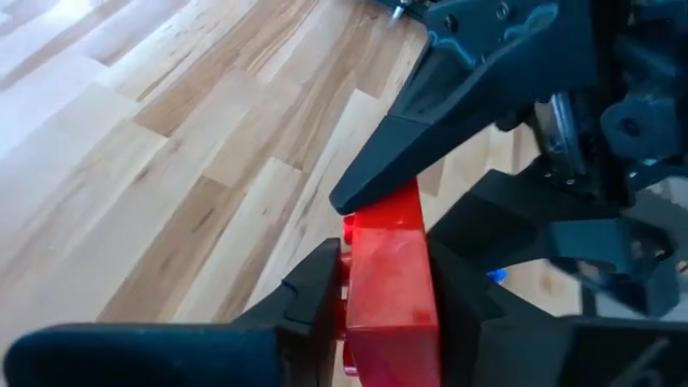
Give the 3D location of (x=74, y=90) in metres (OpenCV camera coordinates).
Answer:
(-0.248, -0.097, 0.315)

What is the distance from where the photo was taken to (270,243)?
302mm

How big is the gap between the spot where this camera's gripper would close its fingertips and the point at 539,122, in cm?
7.9

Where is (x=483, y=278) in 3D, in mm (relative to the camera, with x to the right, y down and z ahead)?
(30, 18, 77)

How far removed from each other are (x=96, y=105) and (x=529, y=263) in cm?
45.6

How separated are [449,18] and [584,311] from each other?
36.8 cm

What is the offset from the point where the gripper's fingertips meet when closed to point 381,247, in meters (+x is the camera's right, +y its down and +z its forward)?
(-0.001, -0.006, -0.017)

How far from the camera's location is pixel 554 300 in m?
0.359

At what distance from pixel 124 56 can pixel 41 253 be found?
0.681ft

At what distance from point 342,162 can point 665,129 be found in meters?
0.287

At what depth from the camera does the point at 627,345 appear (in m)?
0.036

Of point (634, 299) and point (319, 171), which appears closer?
point (634, 299)

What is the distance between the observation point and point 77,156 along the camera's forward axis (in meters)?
0.288

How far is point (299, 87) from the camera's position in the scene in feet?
1.303

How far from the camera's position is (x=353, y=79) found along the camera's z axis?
0.430m

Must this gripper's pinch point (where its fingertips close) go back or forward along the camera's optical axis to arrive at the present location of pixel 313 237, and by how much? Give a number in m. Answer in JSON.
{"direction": "forward", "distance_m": 0.206}

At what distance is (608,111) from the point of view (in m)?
0.104

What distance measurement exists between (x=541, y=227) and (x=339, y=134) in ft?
0.951

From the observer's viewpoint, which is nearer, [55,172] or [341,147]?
[55,172]

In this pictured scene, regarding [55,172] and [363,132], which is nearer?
[55,172]

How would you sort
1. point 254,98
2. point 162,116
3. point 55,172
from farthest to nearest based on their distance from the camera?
point 254,98
point 162,116
point 55,172

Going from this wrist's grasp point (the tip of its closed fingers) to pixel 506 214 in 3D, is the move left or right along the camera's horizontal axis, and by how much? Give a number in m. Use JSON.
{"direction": "right", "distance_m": 0.045}

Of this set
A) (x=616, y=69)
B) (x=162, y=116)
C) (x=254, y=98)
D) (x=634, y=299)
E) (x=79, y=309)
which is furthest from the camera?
(x=254, y=98)

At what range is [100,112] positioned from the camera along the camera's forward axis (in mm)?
313

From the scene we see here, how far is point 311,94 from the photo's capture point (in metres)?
0.398

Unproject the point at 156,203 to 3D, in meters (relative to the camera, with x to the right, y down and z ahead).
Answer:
(-0.159, 0.006, 0.289)
